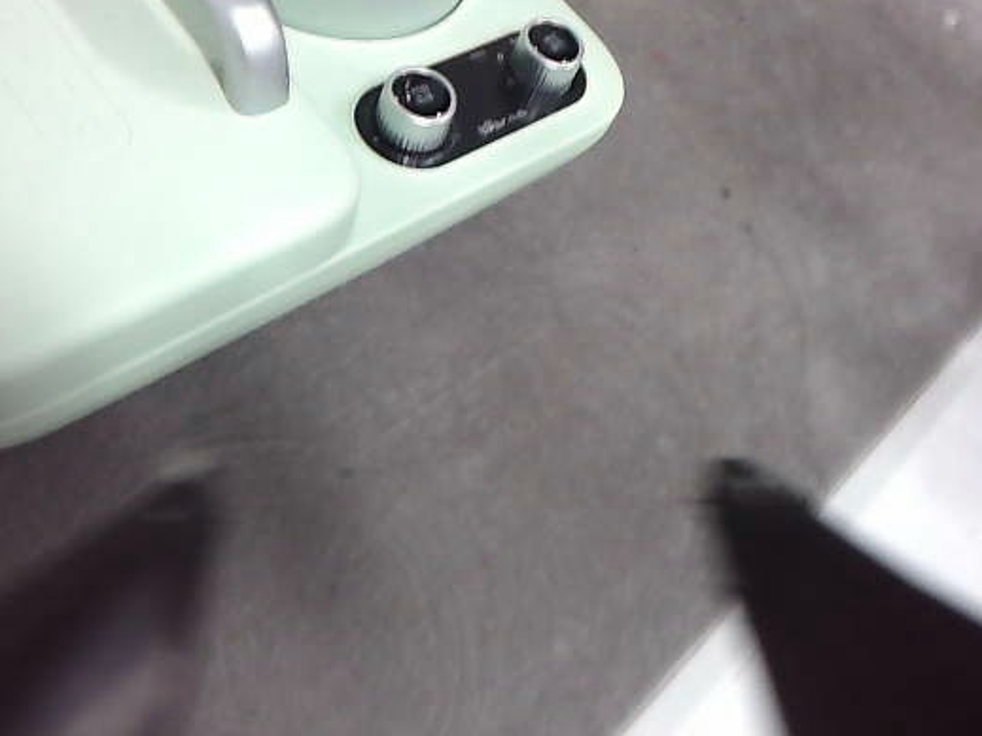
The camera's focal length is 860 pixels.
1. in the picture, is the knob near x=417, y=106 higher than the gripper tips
Yes.
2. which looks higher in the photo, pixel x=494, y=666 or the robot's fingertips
The robot's fingertips.
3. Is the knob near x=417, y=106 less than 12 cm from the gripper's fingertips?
No.
